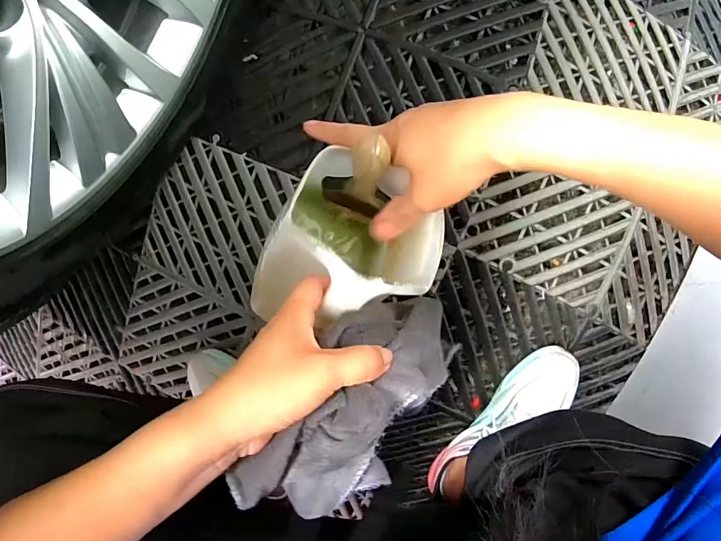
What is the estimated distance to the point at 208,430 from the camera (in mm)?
207

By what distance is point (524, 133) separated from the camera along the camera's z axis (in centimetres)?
21.7

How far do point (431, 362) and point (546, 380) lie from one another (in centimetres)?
27.4

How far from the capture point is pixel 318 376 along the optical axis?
23.1 centimetres

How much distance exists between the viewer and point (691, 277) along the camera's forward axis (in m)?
0.452

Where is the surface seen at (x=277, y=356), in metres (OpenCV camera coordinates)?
(-0.045, 0.047, 0.233)

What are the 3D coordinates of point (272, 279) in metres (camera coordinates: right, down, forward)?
(-0.074, 0.008, 0.368)

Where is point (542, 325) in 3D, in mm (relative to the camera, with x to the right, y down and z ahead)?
(234, 68, 521)

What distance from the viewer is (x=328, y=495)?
0.262 meters

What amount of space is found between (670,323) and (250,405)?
530mm

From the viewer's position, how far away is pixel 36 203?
0.936ft

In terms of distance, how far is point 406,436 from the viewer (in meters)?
0.561

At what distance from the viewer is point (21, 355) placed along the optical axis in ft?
2.203

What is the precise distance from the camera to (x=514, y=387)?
1.643 feet
